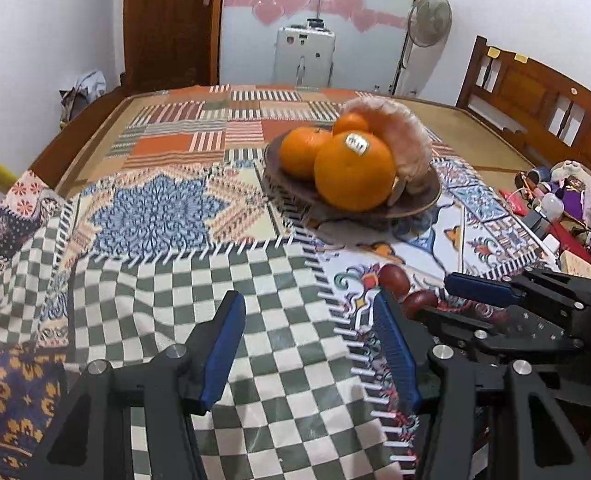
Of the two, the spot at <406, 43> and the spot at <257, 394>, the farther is the spot at <406, 43>.
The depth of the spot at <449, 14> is one hundred twenty-two centimetres.
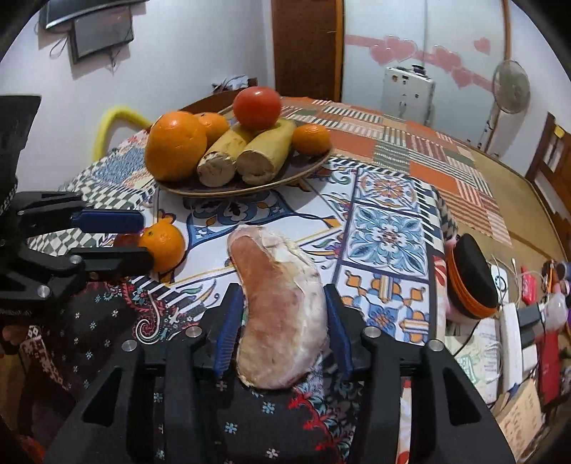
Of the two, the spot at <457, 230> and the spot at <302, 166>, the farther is the spot at <457, 230>.
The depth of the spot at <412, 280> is thirteen centimetres.
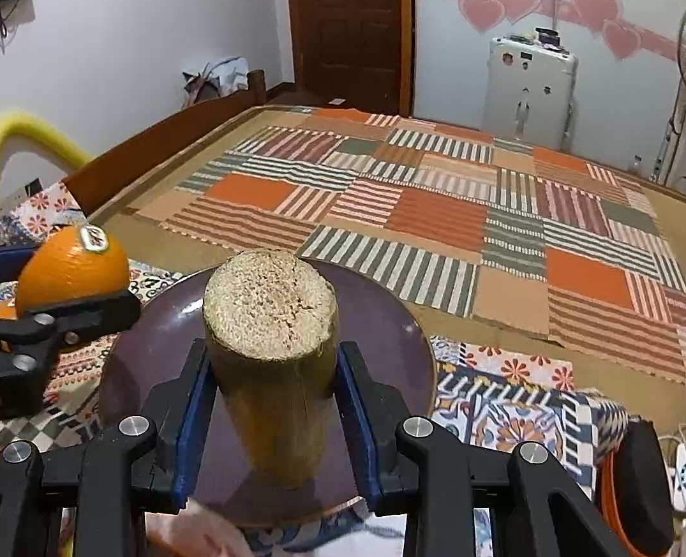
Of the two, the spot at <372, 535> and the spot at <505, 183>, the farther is the spot at <505, 183>.
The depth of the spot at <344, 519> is seventeen centimetres.
